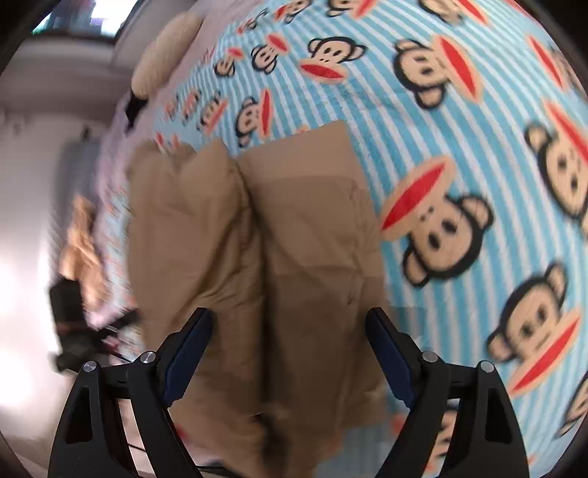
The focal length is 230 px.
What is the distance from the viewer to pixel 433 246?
0.132m

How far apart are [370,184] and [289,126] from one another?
12.0 cm

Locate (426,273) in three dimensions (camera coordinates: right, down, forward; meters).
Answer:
(0.096, 0.015, 0.135)

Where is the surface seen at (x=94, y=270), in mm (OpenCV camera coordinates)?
(-998, 96, 843)

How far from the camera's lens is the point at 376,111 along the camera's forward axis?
0.152 meters

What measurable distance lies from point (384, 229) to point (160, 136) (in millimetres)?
567

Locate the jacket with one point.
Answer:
(294, 235)

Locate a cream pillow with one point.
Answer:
[161,48]

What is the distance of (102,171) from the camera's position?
1010 mm

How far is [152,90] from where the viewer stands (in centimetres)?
52.6

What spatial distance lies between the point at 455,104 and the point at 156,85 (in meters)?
0.828

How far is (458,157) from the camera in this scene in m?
0.115

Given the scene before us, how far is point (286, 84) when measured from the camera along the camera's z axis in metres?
0.220

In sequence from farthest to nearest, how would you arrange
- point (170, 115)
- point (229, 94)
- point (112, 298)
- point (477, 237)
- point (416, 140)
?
point (112, 298)
point (170, 115)
point (229, 94)
point (416, 140)
point (477, 237)

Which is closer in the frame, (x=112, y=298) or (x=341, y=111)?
(x=341, y=111)

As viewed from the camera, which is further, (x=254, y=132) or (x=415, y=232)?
(x=254, y=132)

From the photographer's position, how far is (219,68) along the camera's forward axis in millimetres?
307

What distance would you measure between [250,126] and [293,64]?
0.337ft

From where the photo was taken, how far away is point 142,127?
0.633 m
